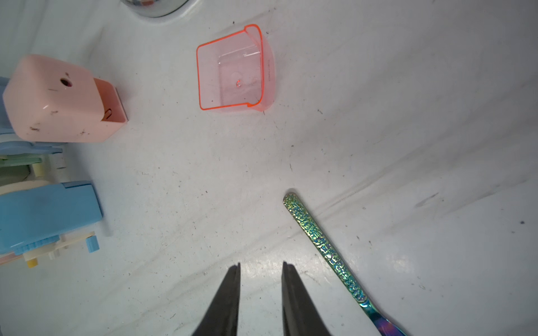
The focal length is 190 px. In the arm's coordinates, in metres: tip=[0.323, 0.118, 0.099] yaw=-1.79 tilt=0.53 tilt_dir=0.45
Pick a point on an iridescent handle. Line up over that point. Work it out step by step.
Iridescent handle: pixel (294, 204)
Going straight down, the gripper lands at: (294, 221)
Error right in the picture ≈ 0.001 m
Error up in the picture ≈ 0.016 m
Picture right, in the arm's axes = (cos(yaw), sin(yaw)) = (cos(-1.79), sin(-1.79)) = (-0.217, -0.976)
Picture up, in the arm's axes = (-sin(yaw), cos(yaw)) = (0.976, -0.217)
Move = error right * picture right + error up * picture up = 0.001 * (-0.217, -0.976) + 0.016 * (0.976, -0.217) = (0.015, -0.004) m
Target = tip + move = (0.323, 0.118) + (0.015, -0.004) = (0.338, 0.114) m
Distance to move = sqrt(0.015^2 + (-0.004)^2) = 0.016 m
Lined up already (within 0.02 m)? 0.016 < 0.02, so yes
